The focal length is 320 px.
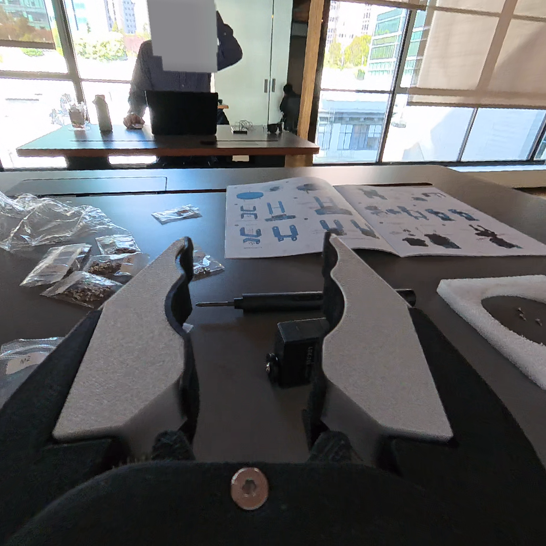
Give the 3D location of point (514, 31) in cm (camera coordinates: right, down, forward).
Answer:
(268.7, -270.9, 363.3)

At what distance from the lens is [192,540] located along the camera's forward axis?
0.149 ft

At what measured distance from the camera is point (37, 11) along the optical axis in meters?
2.523

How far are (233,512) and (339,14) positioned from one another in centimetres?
409.2

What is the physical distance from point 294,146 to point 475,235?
42.96 inches

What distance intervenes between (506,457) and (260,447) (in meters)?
0.140

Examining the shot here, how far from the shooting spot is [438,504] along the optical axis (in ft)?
0.165

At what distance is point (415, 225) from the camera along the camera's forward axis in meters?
0.465

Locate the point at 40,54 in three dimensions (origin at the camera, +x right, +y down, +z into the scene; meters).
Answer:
(-2.061, -1.930, 2.675)

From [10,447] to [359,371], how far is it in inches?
2.80

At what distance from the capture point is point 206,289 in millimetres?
301

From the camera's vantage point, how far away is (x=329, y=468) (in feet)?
0.175

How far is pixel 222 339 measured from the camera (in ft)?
0.802

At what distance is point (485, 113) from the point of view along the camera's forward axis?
4187mm

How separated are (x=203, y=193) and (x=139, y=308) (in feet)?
1.608

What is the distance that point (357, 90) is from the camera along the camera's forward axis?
360.4 cm

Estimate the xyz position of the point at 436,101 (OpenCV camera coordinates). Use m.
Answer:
(1.938, -2.060, 3.849)
